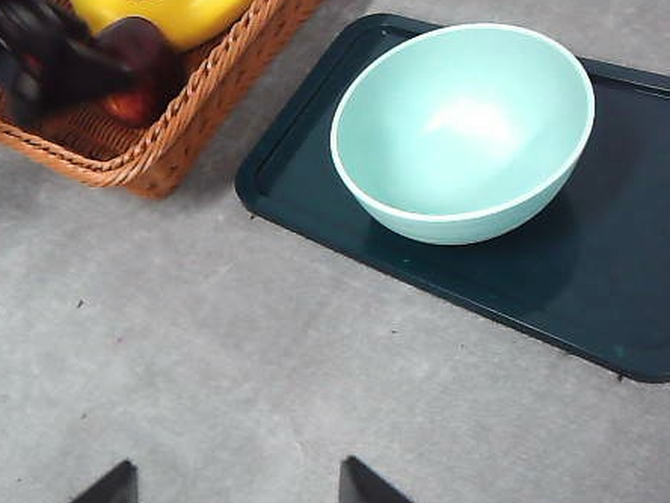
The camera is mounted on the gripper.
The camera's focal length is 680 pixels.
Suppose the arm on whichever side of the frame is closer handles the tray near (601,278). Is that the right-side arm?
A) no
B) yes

B

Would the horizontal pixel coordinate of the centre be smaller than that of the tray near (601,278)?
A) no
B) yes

B

